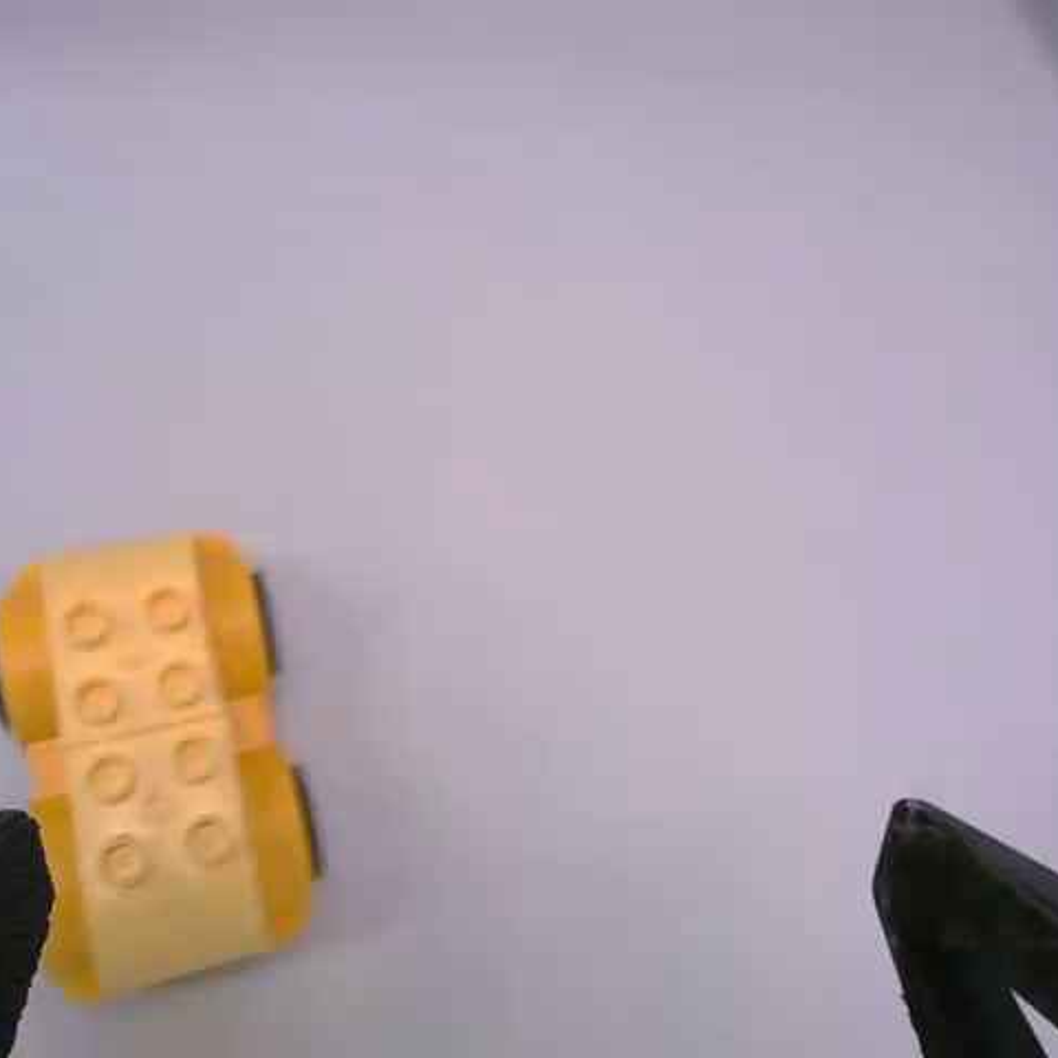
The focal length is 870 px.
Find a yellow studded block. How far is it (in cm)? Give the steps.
Pixel: (131, 651)
Opposite edges: (115, 546), (190, 972)
Size in the image = sqrt((190 - 115)^2 + (972 - 546)^2) = 433 px
Physical size ≈ 8.9 cm
Distance = focal length * physical size / size in the image = 870 * 8.9 / 433 = 17.9 cm
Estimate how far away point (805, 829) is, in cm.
24.0
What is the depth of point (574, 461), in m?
0.265
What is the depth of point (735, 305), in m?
0.304
